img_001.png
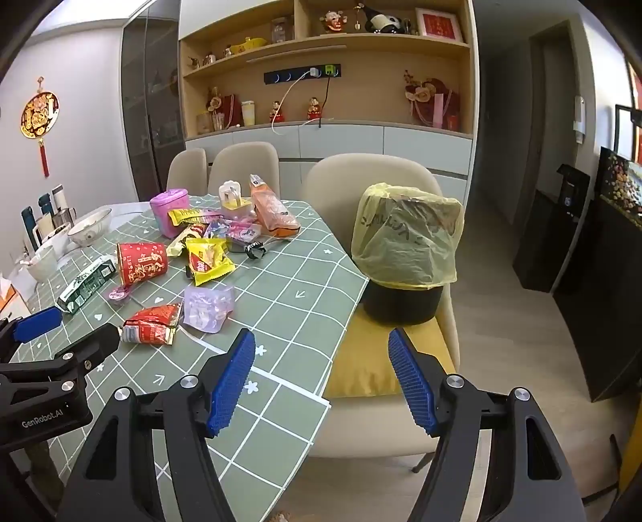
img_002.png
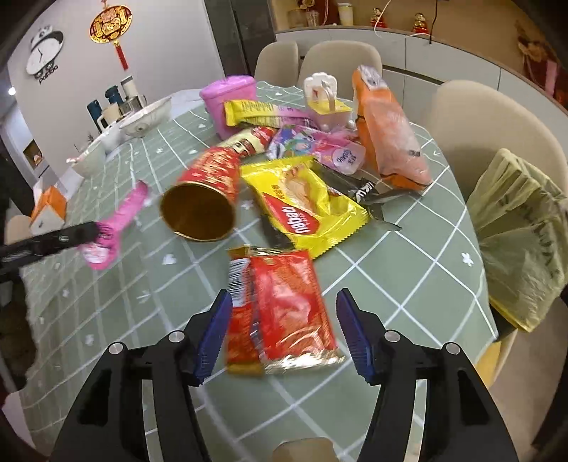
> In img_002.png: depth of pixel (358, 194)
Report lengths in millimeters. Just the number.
180
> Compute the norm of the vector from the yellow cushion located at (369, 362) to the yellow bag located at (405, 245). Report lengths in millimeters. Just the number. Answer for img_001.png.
252
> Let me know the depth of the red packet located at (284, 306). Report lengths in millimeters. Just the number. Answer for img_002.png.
129
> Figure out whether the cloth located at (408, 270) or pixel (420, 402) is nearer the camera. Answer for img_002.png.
pixel (420, 402)
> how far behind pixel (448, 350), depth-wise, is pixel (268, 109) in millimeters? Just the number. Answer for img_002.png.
205
